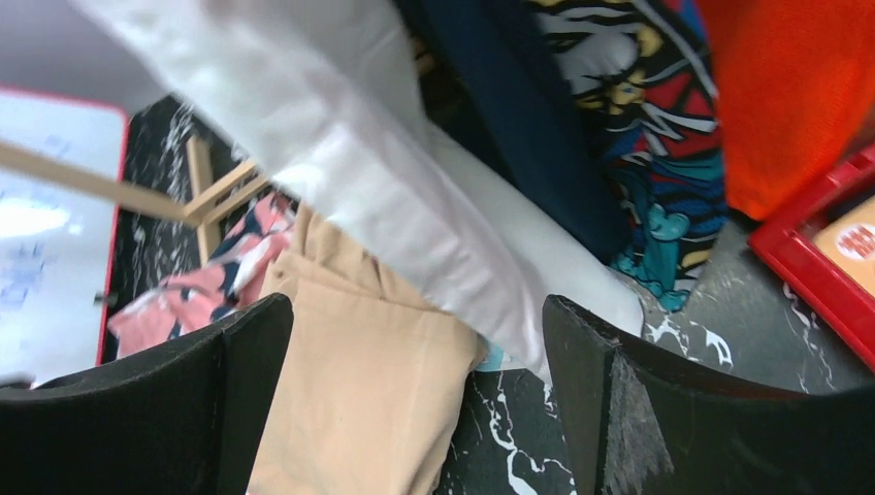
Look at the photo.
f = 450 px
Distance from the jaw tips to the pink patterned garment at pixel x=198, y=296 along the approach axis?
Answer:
0.204 m
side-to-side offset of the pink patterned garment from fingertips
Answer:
left: 0.259 m
